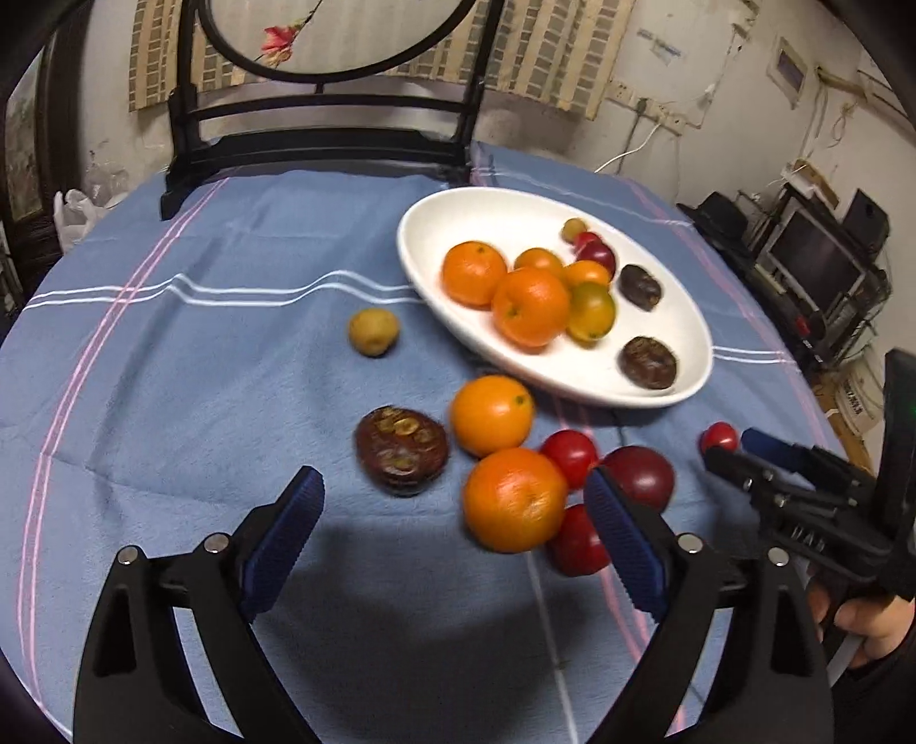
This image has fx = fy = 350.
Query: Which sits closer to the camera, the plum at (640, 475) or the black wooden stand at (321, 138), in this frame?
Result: the plum
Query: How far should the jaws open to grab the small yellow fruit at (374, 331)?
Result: 28 mm
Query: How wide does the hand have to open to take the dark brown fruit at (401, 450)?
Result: 40 mm
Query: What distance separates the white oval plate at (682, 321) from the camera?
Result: 256 mm
